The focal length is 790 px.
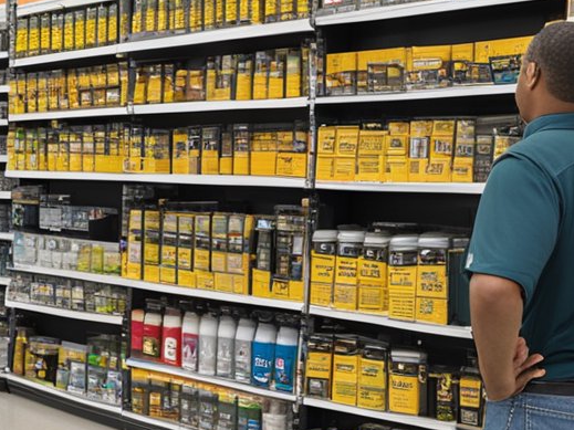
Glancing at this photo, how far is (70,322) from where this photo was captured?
5722 mm

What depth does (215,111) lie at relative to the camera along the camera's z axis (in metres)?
4.73

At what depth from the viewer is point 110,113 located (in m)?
4.93

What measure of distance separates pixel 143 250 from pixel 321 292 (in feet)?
4.09

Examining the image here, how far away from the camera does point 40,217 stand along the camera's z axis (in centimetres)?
541

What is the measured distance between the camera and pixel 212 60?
4576mm

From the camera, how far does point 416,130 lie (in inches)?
150

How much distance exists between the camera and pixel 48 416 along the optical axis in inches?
199

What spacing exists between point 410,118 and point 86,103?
7.02 feet

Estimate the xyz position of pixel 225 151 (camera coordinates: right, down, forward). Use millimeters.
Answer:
(-356, -358, 4462)

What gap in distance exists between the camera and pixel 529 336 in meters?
1.86

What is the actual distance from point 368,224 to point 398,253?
2.25 feet

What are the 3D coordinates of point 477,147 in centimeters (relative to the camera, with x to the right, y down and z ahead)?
(81, -30, 369)

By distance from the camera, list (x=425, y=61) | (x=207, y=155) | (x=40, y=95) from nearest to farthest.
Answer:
(x=425, y=61) < (x=207, y=155) < (x=40, y=95)

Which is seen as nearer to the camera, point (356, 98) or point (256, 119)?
point (356, 98)

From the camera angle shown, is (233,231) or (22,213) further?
(22,213)

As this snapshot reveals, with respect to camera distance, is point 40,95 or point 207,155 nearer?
point 207,155

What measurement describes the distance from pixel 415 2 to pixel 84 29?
7.52 feet

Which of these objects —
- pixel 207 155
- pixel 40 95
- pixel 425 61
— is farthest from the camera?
pixel 40 95

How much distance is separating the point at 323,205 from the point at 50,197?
2.27 m

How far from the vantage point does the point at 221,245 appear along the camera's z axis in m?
4.40

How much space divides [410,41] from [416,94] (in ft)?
2.04

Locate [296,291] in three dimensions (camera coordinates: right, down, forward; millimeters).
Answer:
(38, 391, 4143)
